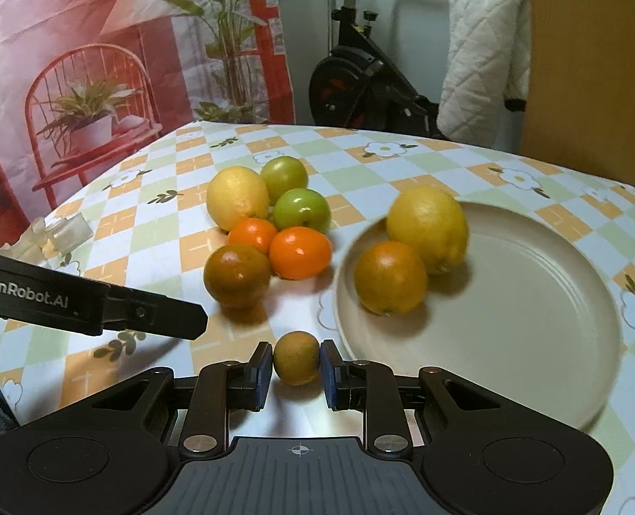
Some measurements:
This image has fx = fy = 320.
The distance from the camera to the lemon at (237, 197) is 25.2 cm.
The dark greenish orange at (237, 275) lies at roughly 19.5 cm from the camera.
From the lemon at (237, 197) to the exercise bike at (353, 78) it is 109.5 cm.
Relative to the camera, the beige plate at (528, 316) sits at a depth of 17.6 cm.
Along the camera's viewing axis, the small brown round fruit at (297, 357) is 13.4 cm out.
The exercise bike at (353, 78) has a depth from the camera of 111.3 cm.
